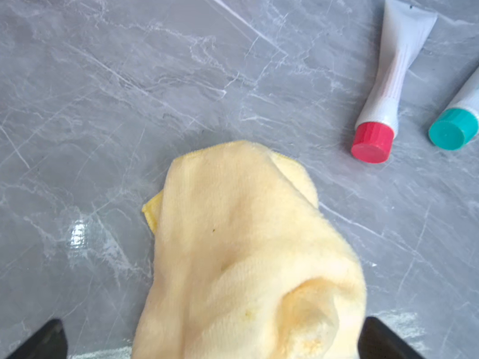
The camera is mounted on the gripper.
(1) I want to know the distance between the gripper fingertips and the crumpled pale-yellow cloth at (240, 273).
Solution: 0.082 m
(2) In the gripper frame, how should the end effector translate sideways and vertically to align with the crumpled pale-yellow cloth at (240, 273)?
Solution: 0.014 m to the right; 0.044 m down
